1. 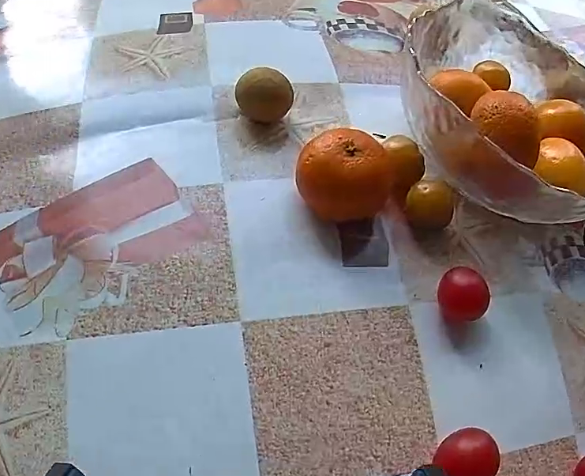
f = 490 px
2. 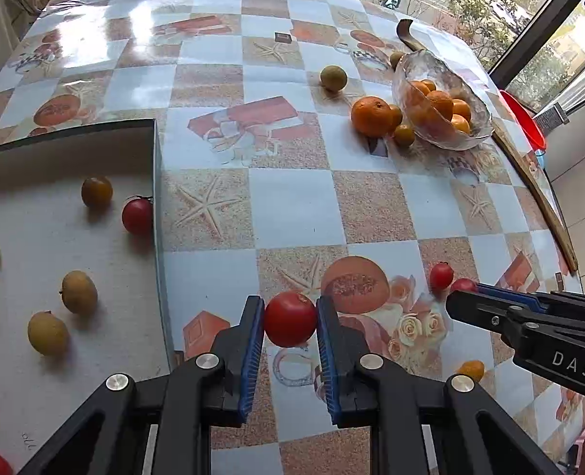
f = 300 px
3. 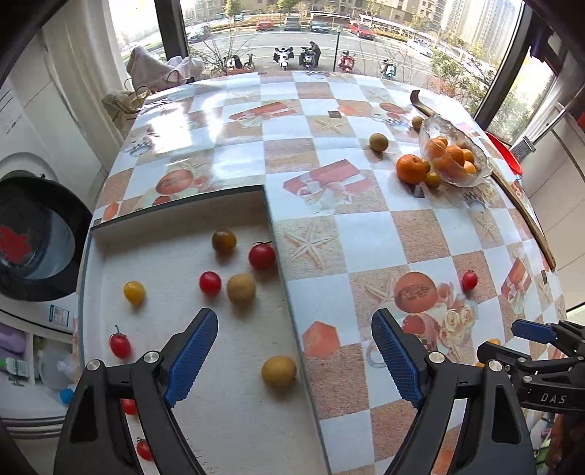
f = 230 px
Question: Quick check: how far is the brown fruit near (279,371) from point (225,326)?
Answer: Roughly 60 millimeters.

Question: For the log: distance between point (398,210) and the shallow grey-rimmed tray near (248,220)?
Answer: About 167 millimeters, straight-line.

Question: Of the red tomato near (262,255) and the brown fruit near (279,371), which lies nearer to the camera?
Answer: It's the brown fruit.

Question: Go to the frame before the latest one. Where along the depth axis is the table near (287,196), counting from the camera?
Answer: 217 millimeters.

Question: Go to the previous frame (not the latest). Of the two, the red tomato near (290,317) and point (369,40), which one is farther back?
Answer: The more distant is point (369,40).

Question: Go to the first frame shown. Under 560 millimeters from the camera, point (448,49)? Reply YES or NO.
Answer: YES.

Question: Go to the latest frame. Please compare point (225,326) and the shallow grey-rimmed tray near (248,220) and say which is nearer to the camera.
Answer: I'd say point (225,326).

